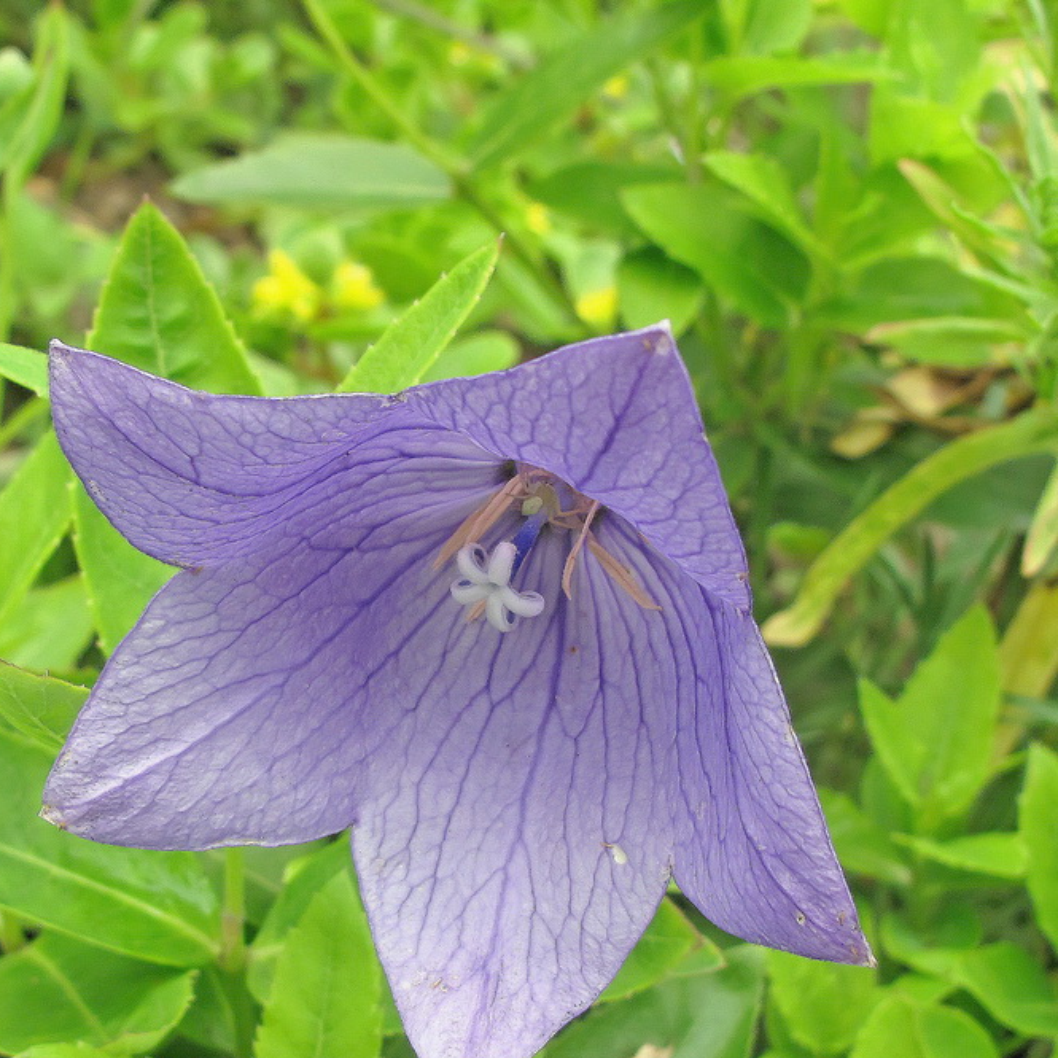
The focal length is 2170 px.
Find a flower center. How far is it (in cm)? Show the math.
Position in the image: (514, 551)
Opposite edges: (436, 570), (592, 527)
Size in the image = √((592 − 436)² + (570 − 527)²) = 162 px
Physical size ≈ 1.4 cm
Distance from the camera = focal length × physical size ÷ size in the image = 2170 × 1.4 ÷ 162 = 18.8 cm
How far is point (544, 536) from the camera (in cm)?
19.4
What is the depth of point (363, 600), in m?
0.182
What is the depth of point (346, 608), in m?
0.180
